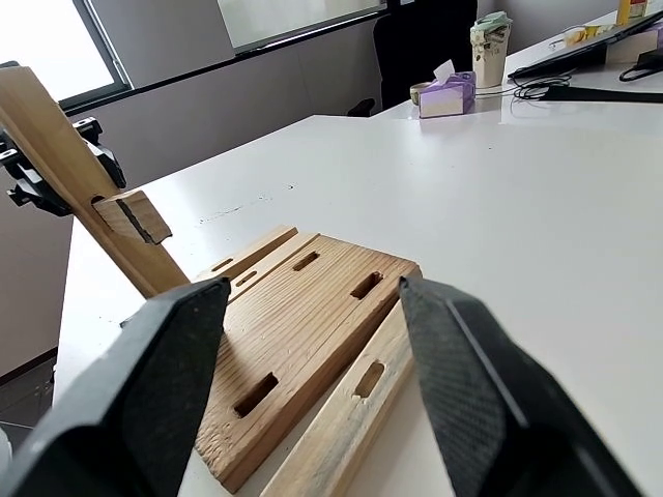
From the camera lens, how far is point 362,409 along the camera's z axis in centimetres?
19.0

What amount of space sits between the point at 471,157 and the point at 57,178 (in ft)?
1.684

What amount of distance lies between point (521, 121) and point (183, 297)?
67.4cm

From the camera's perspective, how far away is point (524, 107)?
0.614 m

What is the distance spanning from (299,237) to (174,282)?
15.7 centimetres

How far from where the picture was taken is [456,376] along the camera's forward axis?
0.066 meters

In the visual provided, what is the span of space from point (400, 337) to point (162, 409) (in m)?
0.187

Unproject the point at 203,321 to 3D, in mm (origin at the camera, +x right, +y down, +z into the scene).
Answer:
(-32, 14, 82)

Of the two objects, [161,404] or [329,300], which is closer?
[161,404]

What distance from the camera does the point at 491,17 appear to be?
728mm

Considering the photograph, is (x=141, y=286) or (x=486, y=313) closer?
(x=486, y=313)

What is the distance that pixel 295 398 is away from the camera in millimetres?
206

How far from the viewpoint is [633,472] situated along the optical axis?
160mm

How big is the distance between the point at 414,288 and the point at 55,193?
0.261 metres

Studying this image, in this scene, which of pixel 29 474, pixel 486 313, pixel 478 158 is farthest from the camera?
pixel 478 158

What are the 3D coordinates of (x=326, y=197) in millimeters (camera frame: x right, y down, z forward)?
(1, -114, 516)

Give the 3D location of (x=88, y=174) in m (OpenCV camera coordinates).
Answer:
(-0.168, -0.065, 0.222)

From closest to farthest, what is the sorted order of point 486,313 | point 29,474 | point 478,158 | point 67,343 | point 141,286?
point 29,474 < point 486,313 < point 141,286 < point 67,343 < point 478,158

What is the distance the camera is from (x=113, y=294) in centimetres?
42.8

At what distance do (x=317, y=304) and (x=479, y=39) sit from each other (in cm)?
80.3

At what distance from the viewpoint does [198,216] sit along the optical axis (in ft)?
1.907

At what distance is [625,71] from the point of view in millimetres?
609

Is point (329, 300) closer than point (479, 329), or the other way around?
point (479, 329)
